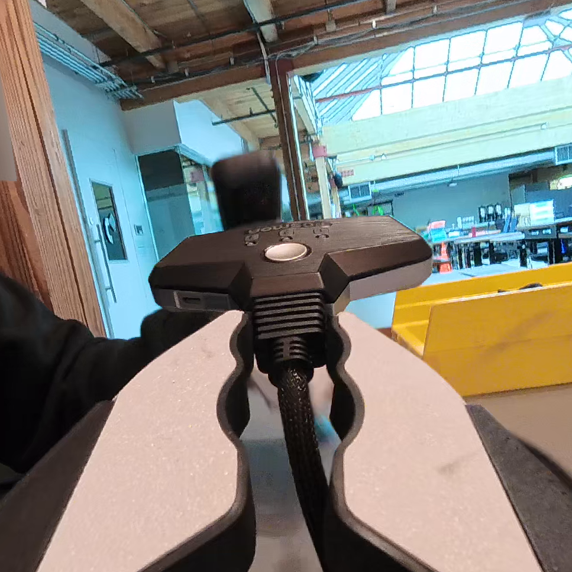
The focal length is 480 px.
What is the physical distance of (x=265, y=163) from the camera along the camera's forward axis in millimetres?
313

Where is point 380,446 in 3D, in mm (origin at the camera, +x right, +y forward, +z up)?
(17, 81, -29)

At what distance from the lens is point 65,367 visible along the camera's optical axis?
0.436 meters

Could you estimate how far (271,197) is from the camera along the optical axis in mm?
324

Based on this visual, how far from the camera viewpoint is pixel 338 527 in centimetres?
6.8

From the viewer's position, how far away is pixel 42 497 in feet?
0.232

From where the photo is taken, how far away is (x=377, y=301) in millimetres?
1214

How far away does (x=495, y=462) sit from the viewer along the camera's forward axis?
77 millimetres

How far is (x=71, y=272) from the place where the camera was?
965mm

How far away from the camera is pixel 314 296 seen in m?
0.141

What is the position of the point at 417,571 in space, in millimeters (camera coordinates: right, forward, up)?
(18, 60, -39)

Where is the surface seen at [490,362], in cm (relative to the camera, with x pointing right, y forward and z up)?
(20.3, 46.3, -8.0)
